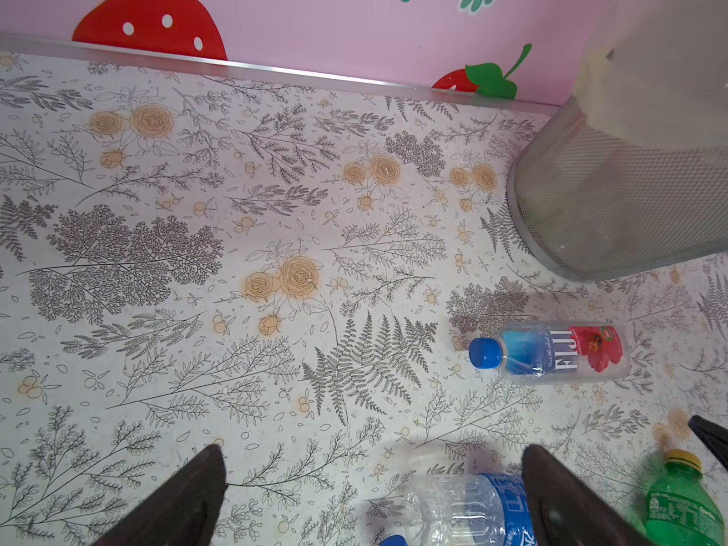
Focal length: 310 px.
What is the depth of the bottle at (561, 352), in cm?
33.6
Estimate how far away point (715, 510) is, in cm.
33.3
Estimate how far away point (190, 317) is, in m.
0.29
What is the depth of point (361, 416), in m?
0.31
